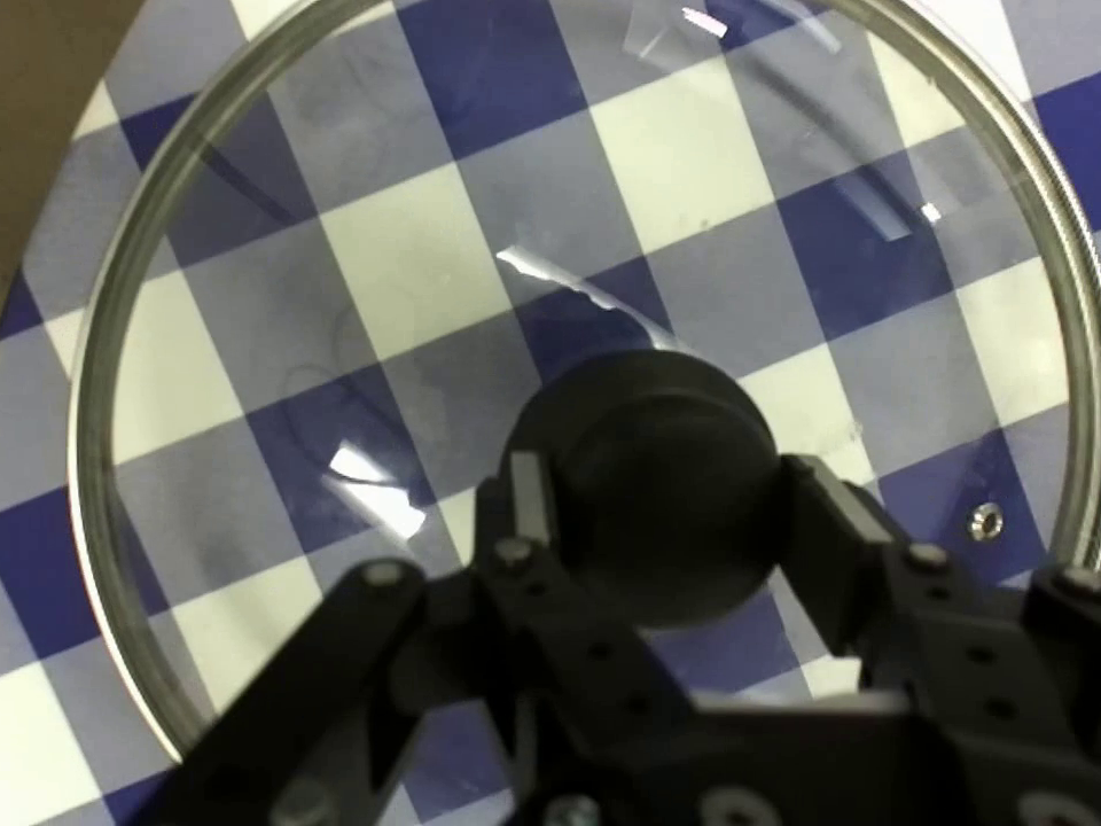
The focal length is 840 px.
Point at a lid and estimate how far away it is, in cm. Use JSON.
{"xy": [477, 191], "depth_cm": 23.6}
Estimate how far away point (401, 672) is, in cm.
11.0
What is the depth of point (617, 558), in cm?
15.6
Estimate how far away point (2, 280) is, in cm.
101.2
